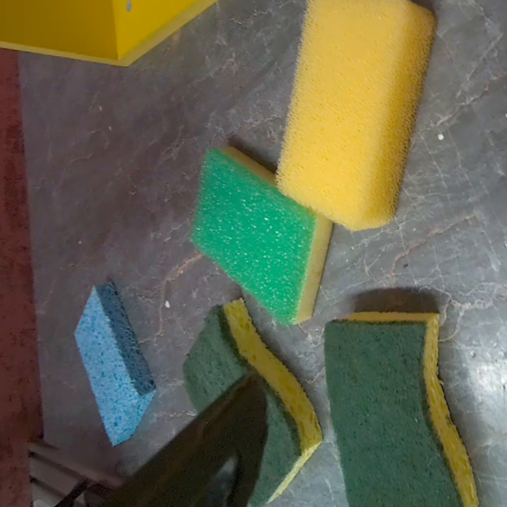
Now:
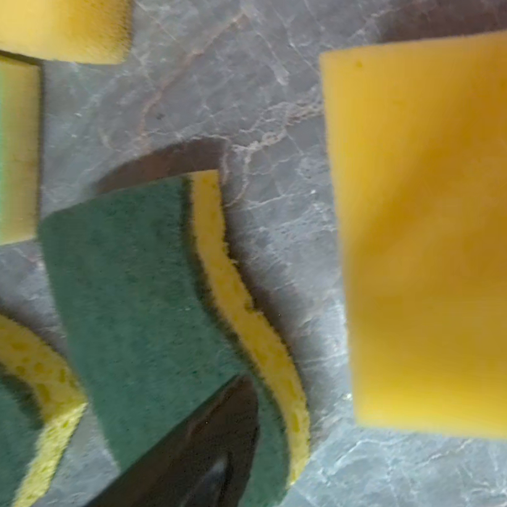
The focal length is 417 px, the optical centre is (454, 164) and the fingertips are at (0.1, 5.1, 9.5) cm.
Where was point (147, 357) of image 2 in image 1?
[384, 443]
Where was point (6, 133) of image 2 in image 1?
[312, 256]
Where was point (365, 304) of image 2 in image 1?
out of view
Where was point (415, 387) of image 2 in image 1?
out of view
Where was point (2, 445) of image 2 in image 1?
[276, 458]
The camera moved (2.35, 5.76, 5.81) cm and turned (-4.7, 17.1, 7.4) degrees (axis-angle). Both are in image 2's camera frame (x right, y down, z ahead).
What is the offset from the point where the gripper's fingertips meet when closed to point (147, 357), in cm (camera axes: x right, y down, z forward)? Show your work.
In image 1: (384, 443)
Lens distortion: small
With the camera's turn undone = (384, 443) rotated by (4.7, -17.1, -7.4) degrees = (291, 432)
Shift in x = 291 - 147 = 144 px
Pixels from centre = 291 - 454 = -163 px
Depth = (focal length · move right - pixels from centre · move ahead) / shift = (417 · 2.35 - (-163) · 5.81) / 144 = (979.95 - (-947.03)) / 144 = 1926.98 / 144 = 13.4 cm
Right of the camera ≈ -9.9 cm
Down from the camera ≈ 5.8 cm
From the fingertips = (right, down, depth) - fingertips = (-9.9, 5.8, 13.4) - (0.1, 5.1, 9.5) = (-10.0, 0.7, 3.9) cm
Between the fingers? no
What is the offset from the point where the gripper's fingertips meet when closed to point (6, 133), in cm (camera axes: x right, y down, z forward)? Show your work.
In image 1: (312, 256)
Lens distortion: small
With the camera's turn undone = (312, 256) rotated by (4.7, -17.1, -7.4) degrees = (171, 261)
Shift in x = 171 - 6 = 165 px
Pixels from centre = 171 - 454 = -283 px
Depth = (focal length · move right - pixels from centre · move ahead) / shift = (417 · 2.35 - (-283) · 5.81) / 165 = (979.95 - (-1644.23)) / 165 = 2624.18 / 165 = 15.9 cm
Right of the camera = (x - centre x) · depth / focal length = (6 - 454) · 15.9 / 417 = -17.1 cm
Down from the camera = (y - centre y) · depth / focal length = (133 - 164) · 15.9 / 417 = -1.2 cm
From the fingertips = (right, down, depth) - fingertips = (-17.1, -1.2, 15.9) - (0.1, 5.1, 9.5) = (-17.2, -6.3, 6.4) cm
Between the fingers? no
